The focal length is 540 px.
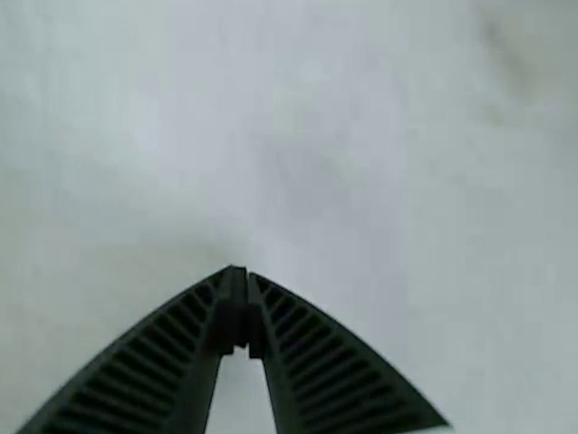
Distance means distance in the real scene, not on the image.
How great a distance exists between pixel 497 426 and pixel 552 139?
7.0 cm

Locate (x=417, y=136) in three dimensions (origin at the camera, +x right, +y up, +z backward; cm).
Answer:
(3.1, 1.9, -13.2)

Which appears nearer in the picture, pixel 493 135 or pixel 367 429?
pixel 367 429

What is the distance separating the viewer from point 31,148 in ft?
0.47

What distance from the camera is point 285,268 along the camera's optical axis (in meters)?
0.14

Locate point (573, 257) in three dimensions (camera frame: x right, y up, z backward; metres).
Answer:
(0.067, -0.009, -0.131)

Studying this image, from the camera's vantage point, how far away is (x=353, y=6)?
0.429 ft

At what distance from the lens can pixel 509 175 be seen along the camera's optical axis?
130 mm

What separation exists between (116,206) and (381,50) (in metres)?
0.08

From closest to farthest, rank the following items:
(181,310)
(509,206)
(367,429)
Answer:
1. (367,429)
2. (181,310)
3. (509,206)

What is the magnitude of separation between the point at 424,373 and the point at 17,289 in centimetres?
10.9

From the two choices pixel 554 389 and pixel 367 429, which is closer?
pixel 367 429

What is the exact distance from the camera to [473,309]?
13.4 cm

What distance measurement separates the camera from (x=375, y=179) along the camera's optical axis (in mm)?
134

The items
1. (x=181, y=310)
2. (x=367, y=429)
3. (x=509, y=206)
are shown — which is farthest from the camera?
(x=509, y=206)

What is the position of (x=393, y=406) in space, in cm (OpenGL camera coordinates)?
(1.6, -3.0, -8.7)

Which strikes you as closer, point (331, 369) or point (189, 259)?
point (331, 369)

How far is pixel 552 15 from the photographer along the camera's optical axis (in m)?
0.13

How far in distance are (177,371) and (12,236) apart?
7.7 centimetres

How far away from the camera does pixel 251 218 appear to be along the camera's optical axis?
0.14 meters

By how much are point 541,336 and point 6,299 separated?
0.14 meters

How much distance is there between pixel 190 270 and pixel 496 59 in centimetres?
9.1

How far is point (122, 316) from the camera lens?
14.3 centimetres
